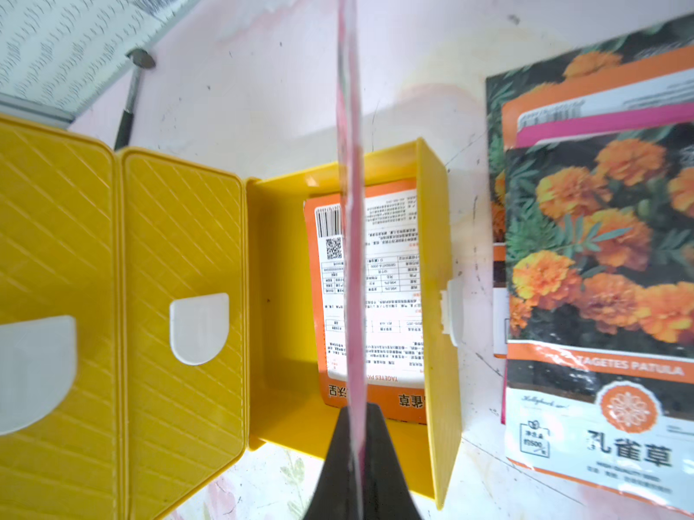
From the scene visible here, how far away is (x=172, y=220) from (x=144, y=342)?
64mm

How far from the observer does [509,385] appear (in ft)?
0.570

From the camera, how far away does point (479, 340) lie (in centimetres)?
20.1

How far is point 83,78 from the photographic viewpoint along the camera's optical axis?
543 millimetres

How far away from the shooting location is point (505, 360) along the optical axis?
19.3cm

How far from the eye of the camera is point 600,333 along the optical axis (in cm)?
15.3

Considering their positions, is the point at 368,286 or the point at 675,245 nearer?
the point at 675,245

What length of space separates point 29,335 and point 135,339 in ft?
0.140

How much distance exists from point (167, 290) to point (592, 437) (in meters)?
0.247

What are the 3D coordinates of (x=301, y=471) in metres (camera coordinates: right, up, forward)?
(-0.044, -0.193, 0.291)

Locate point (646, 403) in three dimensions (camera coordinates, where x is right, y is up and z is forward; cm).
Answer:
(15.3, -6.8, 14.4)

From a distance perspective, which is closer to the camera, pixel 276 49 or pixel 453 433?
pixel 453 433

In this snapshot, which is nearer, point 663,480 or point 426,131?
point 663,480

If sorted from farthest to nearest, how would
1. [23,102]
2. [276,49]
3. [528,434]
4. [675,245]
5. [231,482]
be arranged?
[23,102] > [231,482] > [276,49] > [528,434] > [675,245]

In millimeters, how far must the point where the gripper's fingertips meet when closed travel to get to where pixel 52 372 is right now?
123

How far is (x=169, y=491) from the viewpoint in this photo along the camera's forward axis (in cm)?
16.9

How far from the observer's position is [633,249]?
0.143 m

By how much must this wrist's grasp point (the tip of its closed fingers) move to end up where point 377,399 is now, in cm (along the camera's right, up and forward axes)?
(2.2, -5.8, 14.5)

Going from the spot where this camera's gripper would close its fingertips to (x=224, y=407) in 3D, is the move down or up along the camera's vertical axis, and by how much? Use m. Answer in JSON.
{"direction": "down", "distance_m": 0.043}

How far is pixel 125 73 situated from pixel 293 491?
0.611 metres

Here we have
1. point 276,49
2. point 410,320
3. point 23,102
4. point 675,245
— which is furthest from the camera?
point 23,102

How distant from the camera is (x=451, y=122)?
20.6 centimetres

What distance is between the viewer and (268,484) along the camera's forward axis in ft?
1.030

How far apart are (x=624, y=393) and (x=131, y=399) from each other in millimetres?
255

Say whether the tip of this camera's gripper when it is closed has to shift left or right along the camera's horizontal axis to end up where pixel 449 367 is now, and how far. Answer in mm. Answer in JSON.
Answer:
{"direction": "right", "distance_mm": 62}

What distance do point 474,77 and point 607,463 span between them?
9.07 inches

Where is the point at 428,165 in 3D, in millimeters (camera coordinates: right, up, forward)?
(47, 51, 166)
